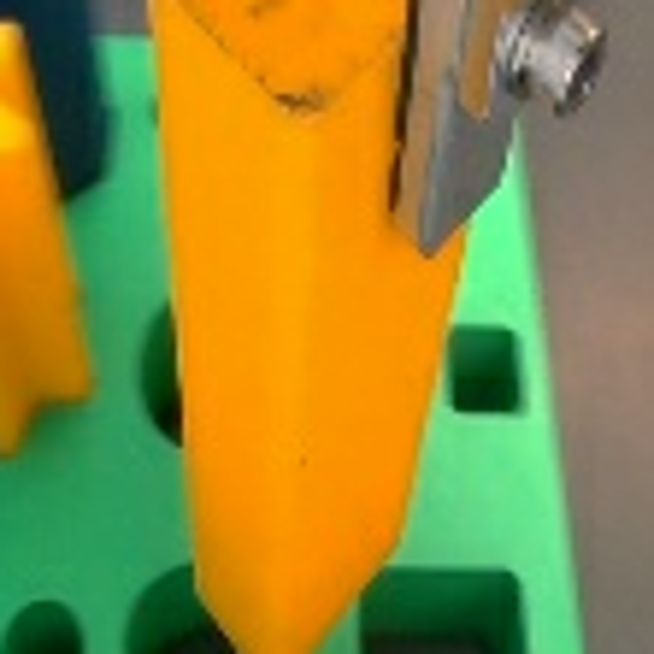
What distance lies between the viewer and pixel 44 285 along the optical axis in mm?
272

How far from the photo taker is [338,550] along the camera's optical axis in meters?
0.214

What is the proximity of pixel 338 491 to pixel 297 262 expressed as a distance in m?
0.066

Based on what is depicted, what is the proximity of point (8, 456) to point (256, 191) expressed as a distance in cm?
20.5

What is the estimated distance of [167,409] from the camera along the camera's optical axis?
0.368 meters

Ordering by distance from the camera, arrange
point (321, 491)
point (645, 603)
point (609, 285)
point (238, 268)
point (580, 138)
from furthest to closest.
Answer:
point (580, 138), point (609, 285), point (645, 603), point (321, 491), point (238, 268)

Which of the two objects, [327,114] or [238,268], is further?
[238,268]

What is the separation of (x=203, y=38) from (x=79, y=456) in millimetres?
205

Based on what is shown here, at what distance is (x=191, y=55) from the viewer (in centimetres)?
12.9

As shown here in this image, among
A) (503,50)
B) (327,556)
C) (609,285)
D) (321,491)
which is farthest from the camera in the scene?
(609,285)

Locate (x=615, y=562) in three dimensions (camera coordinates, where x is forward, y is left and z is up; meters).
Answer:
(0.357, -0.110, -0.067)

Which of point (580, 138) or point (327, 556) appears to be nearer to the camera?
point (327, 556)

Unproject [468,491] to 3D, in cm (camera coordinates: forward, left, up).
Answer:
(31.1, -4.7, -4.1)

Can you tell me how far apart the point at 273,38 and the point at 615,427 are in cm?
29.3

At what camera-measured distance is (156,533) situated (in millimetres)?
300

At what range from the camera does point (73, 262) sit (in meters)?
0.340

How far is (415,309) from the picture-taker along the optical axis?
0.572 ft

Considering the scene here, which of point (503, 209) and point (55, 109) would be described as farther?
point (503, 209)

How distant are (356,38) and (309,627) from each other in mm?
138

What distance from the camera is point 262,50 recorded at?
0.120m

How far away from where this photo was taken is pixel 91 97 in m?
0.328

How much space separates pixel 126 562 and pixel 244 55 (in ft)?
0.659

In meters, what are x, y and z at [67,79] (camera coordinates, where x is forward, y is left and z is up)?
(0.316, 0.090, 0.065)
